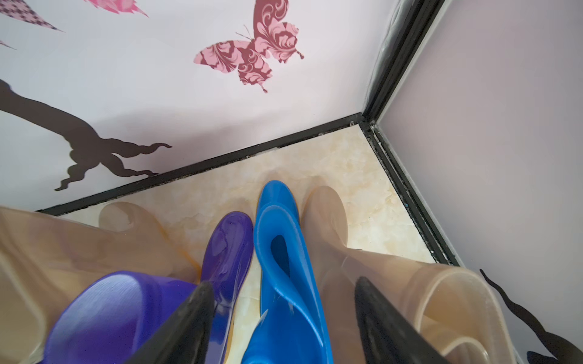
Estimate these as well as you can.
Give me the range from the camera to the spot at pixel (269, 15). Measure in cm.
Maybe 30.8 cm.

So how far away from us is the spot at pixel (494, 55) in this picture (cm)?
I'd estimate 27.9 cm.

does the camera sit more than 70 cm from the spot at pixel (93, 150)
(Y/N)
N

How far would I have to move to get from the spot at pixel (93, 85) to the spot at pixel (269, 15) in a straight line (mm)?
Looks like 282 mm.

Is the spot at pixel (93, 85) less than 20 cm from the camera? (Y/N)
N

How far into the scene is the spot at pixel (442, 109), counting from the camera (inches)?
Somewhere near 14.6 in.

